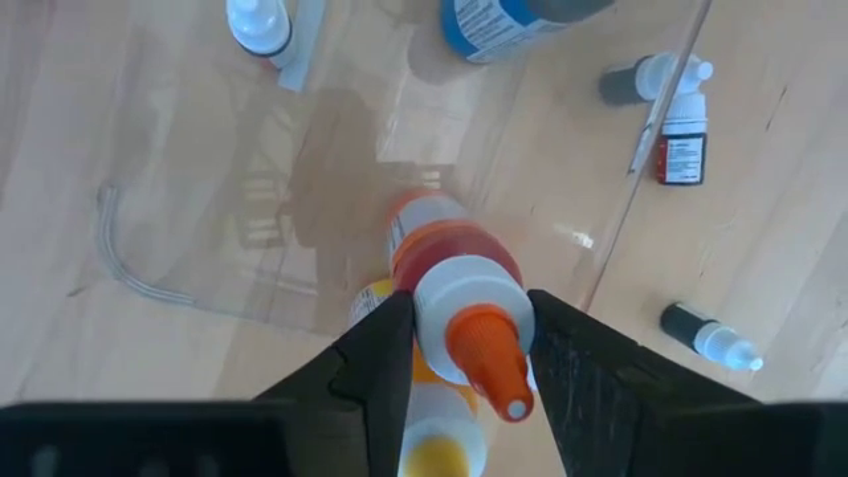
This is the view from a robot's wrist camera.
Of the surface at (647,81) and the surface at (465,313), the surface at (647,81) is lower.
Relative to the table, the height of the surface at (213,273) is 0.0cm.
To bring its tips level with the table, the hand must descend 8.9cm.
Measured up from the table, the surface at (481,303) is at 10.4cm.
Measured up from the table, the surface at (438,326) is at 10.4cm.
